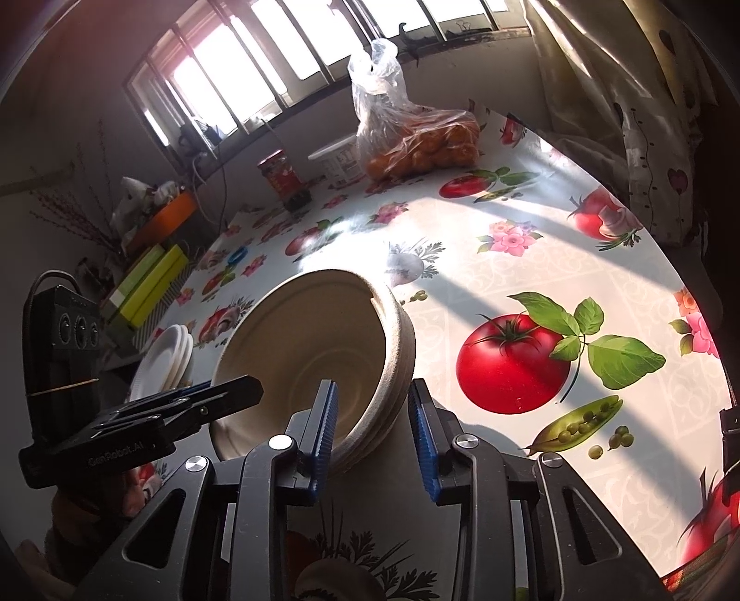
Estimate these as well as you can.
The distance from the camera to the surface at column 453, row 152 is 35 cm.
The surface at column 183, row 249 and the surface at column 242, row 297 are 55 cm apart.
Seen from the camera, the surface at column 242, row 297 lies further off than the surface at column 214, row 422 by about 24 cm.
